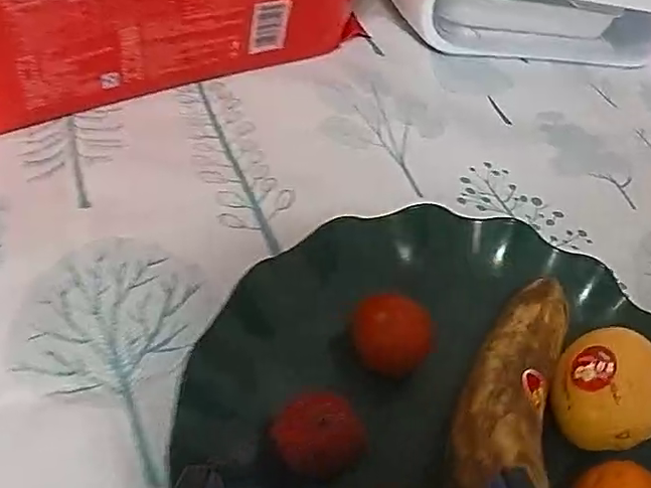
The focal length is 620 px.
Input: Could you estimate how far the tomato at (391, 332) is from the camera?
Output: Roughly 25 cm
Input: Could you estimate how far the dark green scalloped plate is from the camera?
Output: Roughly 25 cm
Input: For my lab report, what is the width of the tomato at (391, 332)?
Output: Roughly 3 cm
